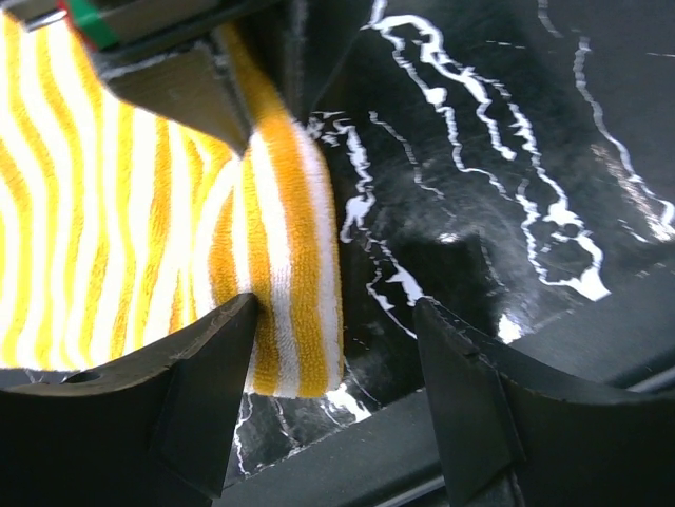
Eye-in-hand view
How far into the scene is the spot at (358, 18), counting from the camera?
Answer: Estimated at 95 mm.
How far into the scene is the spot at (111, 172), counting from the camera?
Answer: Estimated at 178 mm.
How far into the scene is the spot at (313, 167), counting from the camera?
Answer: Estimated at 137 mm.
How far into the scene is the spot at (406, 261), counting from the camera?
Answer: Estimated at 172 mm.
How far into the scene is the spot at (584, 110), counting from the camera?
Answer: Estimated at 158 mm.
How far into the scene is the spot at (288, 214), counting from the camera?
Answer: Estimated at 138 mm.
